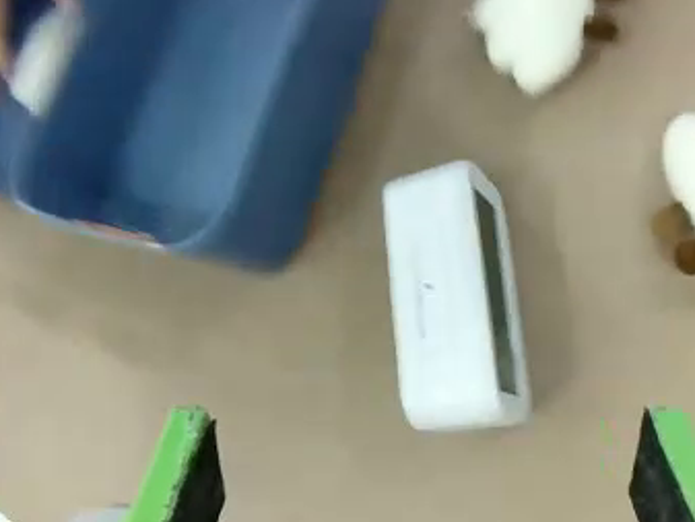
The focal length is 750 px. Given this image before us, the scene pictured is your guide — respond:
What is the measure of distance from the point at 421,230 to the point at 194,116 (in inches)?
9.90

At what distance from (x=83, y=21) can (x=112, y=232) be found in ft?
0.56

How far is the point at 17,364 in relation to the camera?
579mm

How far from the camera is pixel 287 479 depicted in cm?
44.9

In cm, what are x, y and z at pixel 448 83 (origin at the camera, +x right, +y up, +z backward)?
(6.5, 11.5, -47.3)

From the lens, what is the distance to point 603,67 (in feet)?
1.41

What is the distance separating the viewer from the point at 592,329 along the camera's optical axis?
395 millimetres

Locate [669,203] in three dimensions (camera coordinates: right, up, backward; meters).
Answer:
(0.180, 0.032, -0.393)

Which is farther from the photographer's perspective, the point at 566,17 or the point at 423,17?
the point at 423,17

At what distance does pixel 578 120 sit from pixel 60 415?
0.43 meters

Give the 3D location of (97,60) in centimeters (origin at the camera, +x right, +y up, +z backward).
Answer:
(-18.8, 14.7, -52.7)

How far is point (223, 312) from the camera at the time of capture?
50.0cm

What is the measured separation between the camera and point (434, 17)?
492 mm

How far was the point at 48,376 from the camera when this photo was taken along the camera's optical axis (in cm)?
55.9

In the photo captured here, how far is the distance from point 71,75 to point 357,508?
14.03 inches

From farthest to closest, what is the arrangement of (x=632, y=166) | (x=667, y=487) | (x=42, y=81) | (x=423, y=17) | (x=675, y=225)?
1. (x=42, y=81)
2. (x=423, y=17)
3. (x=632, y=166)
4. (x=675, y=225)
5. (x=667, y=487)

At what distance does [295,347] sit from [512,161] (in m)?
0.18

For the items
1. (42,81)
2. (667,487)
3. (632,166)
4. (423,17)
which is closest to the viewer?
(667,487)

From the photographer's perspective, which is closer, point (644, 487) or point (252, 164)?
point (644, 487)

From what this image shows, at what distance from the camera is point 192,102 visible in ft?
1.83

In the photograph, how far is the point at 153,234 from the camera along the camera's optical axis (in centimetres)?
54.2

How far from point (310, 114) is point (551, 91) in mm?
149

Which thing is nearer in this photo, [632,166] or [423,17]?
[632,166]
